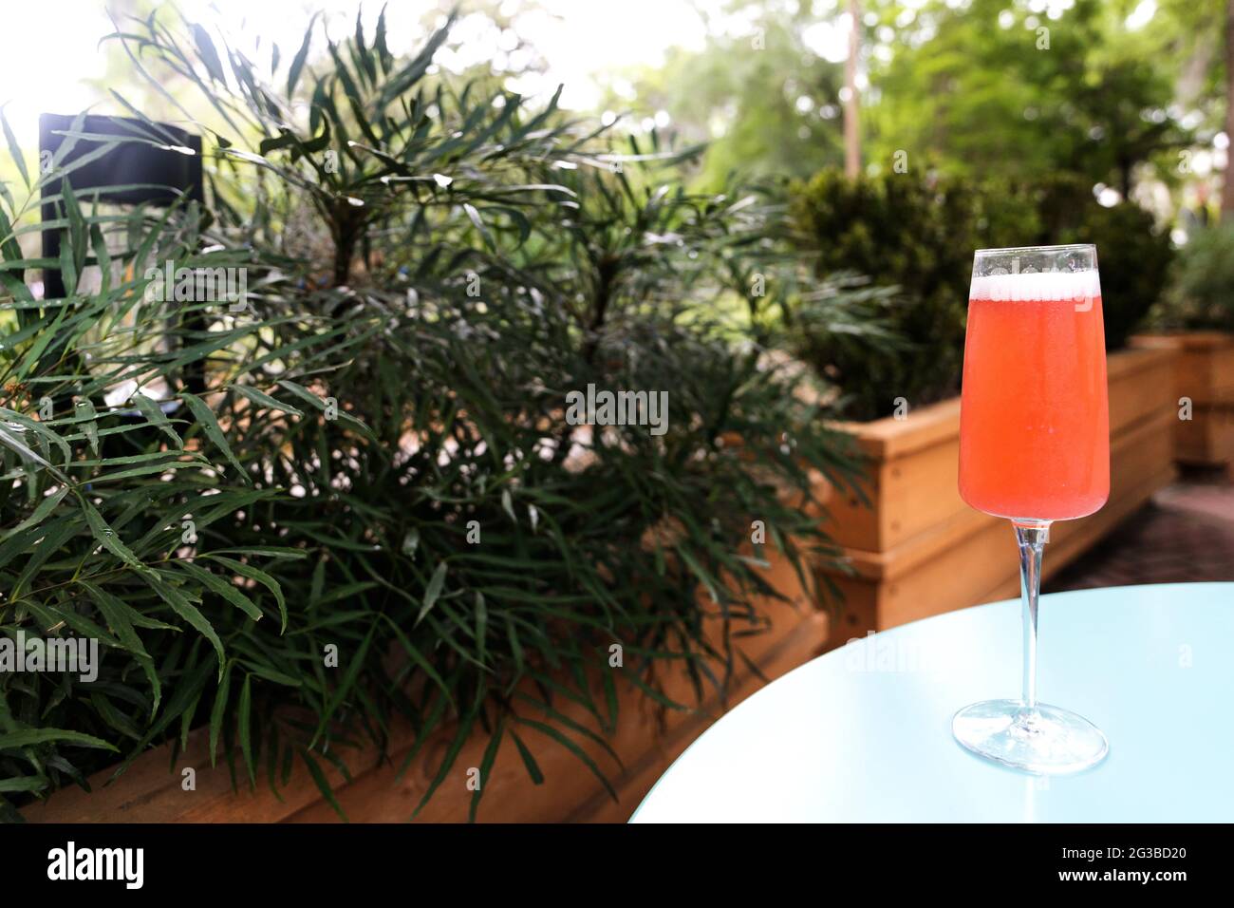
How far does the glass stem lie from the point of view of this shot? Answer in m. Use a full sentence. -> The camera sees the glass stem at a depth of 0.51 meters.
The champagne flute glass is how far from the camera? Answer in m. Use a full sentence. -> The distance between the lens and the champagne flute glass is 0.55 meters.
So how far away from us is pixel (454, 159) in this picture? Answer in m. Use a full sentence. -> The distance from the camera to pixel (454, 159) comes out to 0.74 meters.
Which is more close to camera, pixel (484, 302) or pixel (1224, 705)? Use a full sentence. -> Depth-wise, of pixel (484, 302) and pixel (1224, 705), the nearer is pixel (1224, 705).
